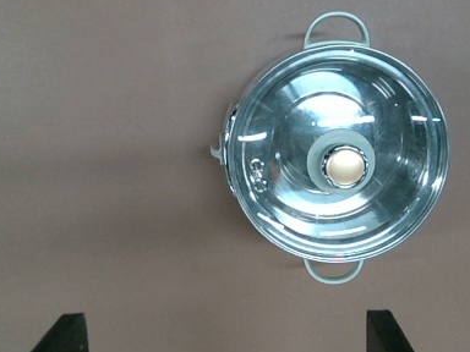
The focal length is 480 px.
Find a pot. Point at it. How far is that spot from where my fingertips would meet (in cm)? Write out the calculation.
Where the fingertips would meet: at (227, 319), depth ≈ 16.4 cm
Pot: at (339, 164), depth ≈ 47.5 cm
Forward = object depth - fingertip depth = 47.5 - 16.4 = 31.1 cm
Right of the fingertips ≈ 9.2 cm
Down from the fingertips ≈ -4.3 cm
Distance = √(forward² + right² + down²) = √(31.1² + 9.2² + (-4.3)²) = 32.7 cm
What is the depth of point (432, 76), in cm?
63.0
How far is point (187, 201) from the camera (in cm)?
66.4
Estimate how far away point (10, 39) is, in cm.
63.2
